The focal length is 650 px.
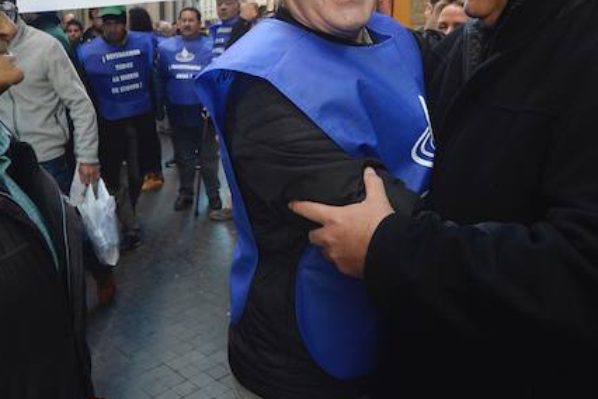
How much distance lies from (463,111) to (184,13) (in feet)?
19.5

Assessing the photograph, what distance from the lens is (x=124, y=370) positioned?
151 inches

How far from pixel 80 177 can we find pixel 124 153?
179cm

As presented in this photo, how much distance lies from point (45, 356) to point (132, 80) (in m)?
4.69

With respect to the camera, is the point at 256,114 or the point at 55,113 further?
the point at 55,113

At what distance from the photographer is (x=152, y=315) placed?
4522mm

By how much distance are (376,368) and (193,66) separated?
5.40 m

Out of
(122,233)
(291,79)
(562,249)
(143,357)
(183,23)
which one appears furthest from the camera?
(183,23)

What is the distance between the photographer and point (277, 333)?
179cm

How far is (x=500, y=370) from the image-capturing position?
1.58 meters

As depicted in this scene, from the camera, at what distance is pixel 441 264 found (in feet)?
4.41

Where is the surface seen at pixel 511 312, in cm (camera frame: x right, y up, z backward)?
(39, -21, -131)

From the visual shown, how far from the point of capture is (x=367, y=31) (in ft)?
6.54

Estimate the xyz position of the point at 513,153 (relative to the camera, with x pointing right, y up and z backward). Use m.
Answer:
(0.45, 0.10, -1.44)

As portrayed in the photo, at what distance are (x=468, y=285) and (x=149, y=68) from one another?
5110 millimetres

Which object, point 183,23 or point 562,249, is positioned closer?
point 562,249

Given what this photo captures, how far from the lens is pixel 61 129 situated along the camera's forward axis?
13.8 ft

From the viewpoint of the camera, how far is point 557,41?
56.0 inches

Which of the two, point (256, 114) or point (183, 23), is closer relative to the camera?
point (256, 114)

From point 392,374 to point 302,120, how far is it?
2.45 feet

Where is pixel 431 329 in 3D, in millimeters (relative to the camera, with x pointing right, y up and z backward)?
(274, -269, -1466)

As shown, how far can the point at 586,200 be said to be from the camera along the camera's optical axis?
1.27m

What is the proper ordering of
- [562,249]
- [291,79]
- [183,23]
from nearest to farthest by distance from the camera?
[562,249] < [291,79] < [183,23]
